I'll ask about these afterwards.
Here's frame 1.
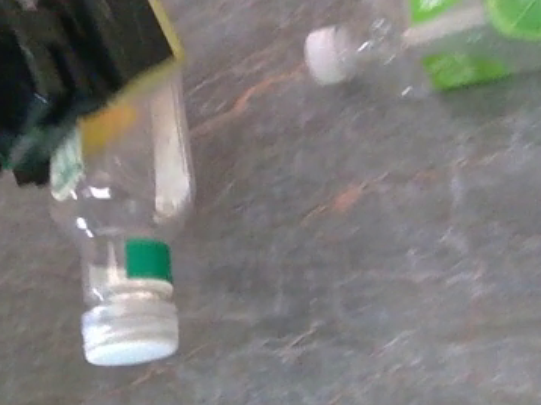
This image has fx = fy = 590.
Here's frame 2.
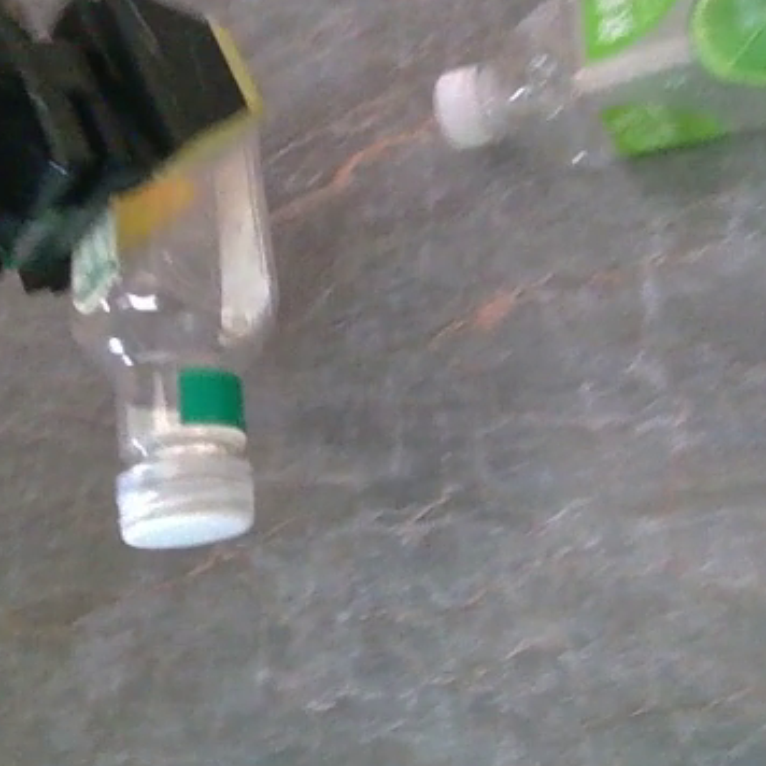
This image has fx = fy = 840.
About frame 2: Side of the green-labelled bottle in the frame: right.
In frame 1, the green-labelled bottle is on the right.
